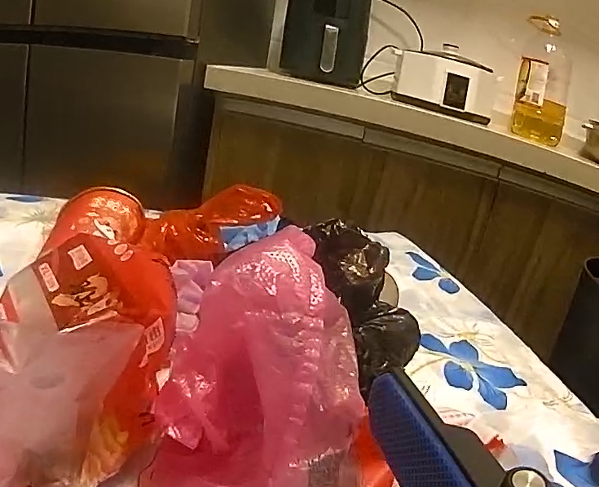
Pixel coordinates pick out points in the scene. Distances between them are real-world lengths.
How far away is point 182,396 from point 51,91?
94.2 cm

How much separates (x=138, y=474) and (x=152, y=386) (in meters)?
0.055

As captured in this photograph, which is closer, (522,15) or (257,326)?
(257,326)

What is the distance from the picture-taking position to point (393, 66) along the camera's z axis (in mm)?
1274

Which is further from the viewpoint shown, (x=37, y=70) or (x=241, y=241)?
(x=37, y=70)

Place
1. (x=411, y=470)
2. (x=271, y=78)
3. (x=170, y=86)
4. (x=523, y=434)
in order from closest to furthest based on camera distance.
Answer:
1. (x=411, y=470)
2. (x=523, y=434)
3. (x=170, y=86)
4. (x=271, y=78)

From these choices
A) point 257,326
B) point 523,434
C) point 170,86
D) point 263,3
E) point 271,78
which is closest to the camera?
point 257,326

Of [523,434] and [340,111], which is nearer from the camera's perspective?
[523,434]

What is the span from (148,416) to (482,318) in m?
0.405

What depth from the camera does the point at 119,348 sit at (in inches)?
6.17

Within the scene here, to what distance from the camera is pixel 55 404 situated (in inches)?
5.87

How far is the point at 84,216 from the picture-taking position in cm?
32.4

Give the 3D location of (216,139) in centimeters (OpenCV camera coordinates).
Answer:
(-17.0, -21.9, 103.4)

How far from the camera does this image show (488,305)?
3.441 feet

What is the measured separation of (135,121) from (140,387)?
826 millimetres

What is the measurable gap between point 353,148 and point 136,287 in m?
0.831

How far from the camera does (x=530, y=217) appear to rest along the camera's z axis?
97.8 cm

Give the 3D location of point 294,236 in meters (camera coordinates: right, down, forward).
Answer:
(-0.002, -0.003, 0.203)

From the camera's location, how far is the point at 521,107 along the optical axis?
1235 millimetres

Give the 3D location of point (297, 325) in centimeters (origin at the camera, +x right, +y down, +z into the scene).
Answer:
(0.0, 2.8, 17.4)

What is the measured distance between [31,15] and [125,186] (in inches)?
16.75

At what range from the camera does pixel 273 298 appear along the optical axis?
17.7 centimetres

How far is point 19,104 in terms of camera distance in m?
0.930
